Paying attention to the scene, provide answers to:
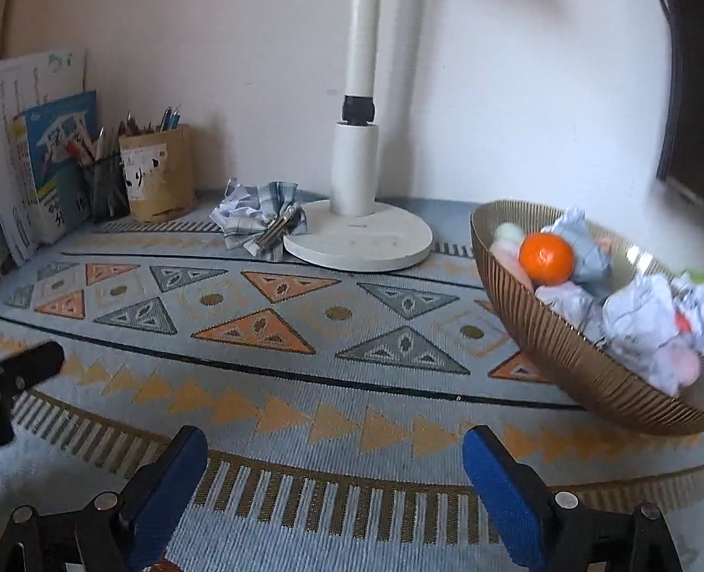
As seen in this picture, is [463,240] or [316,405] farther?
[463,240]

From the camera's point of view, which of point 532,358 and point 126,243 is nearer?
point 532,358

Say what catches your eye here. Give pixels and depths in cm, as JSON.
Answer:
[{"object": "woven mat", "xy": [274, 375], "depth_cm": 18.8}, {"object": "smooth orange fruit", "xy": [547, 258], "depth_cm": 18.2}, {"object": "checked blue-grey cloth", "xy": [274, 213], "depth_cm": 30.4}]

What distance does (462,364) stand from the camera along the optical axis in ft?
0.68

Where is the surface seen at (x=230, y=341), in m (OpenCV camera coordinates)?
(-0.079, 0.035, 0.209)

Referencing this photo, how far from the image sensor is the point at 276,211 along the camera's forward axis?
12.02 inches

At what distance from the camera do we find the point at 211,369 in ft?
0.61

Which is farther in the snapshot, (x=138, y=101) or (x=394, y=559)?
(x=138, y=101)

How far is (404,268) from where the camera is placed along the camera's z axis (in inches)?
12.01

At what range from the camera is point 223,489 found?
12.4cm

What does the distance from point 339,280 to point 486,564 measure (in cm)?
22.8

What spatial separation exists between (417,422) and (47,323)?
30.7 centimetres

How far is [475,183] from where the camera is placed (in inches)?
15.89

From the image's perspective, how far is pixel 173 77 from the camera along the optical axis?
1.159ft

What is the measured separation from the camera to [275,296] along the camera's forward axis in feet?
0.83

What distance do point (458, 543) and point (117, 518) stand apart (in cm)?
13.2

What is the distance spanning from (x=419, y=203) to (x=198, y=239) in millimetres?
270

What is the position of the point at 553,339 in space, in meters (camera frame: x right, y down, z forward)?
(0.099, 0.023, 0.142)
